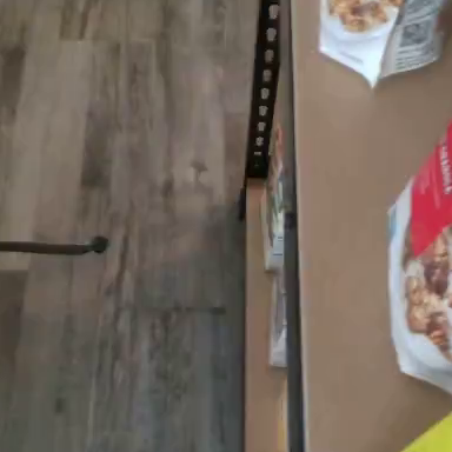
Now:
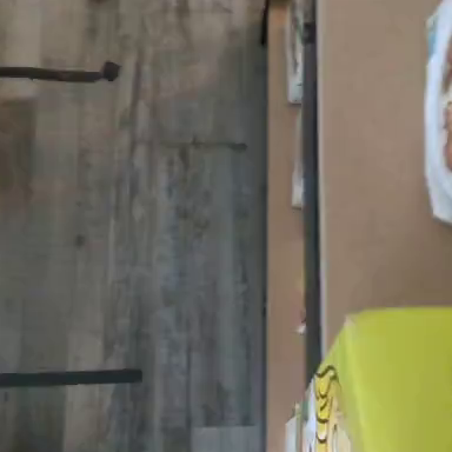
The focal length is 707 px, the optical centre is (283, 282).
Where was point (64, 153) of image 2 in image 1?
[50, 320]
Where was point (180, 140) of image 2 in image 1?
[162, 306]
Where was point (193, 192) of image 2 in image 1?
[174, 355]
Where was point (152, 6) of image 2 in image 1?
[139, 188]
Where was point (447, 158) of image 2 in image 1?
[409, 322]
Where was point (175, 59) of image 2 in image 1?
[160, 234]
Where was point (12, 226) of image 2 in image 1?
out of view
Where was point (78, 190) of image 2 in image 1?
[62, 355]
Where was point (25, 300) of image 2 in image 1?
out of view
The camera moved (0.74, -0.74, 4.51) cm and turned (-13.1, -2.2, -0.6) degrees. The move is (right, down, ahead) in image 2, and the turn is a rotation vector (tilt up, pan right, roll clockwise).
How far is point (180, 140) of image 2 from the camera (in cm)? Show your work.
In image 1: (162, 306)
Lens distortion: small
Corrected for the turn = (162, 306) rotated by (13.1, 2.2, 0.6) degrees = (188, 142)
Disparity in x = 188 − 180 = 8 px, too small to triangulate
Depth ≈ 109.5 cm
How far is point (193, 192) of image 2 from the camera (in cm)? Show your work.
In image 1: (174, 355)
Lens distortion: small
Corrected for the turn = (174, 355) rotated by (13.1, 2.2, 0.6) degrees = (202, 192)
Disparity in x = 202 − 193 = 9 px, too small to triangulate
Depth ≈ 107.6 cm
